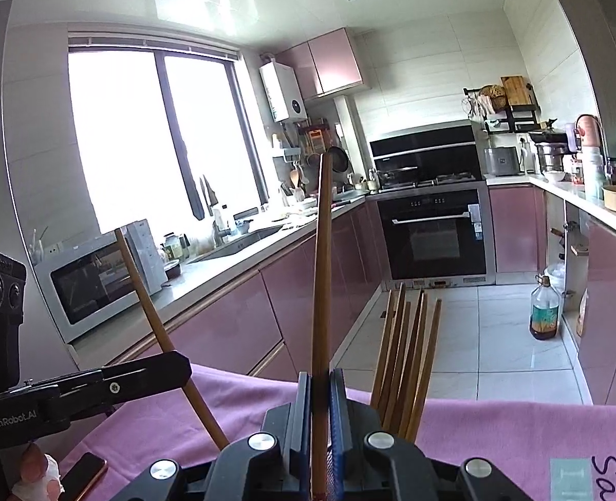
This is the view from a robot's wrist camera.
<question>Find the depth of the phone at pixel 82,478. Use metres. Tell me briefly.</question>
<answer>Its depth is about 0.28 metres.</answer>
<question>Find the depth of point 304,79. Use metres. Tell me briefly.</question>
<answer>Its depth is about 2.47 metres.</answer>
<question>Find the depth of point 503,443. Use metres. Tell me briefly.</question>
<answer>Its depth is about 0.23 metres.</answer>
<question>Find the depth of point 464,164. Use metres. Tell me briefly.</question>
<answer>Its depth is about 2.22 metres.</answer>
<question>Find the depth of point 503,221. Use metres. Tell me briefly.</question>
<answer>Its depth is about 1.87 metres.</answer>
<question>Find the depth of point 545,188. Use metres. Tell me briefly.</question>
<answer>Its depth is about 1.34 metres.</answer>
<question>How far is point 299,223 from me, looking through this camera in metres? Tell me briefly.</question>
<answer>I'd say 1.54 metres.</answer>
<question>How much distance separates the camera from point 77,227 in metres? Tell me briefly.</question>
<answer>The camera is 1.05 metres from point 77,227.</answer>
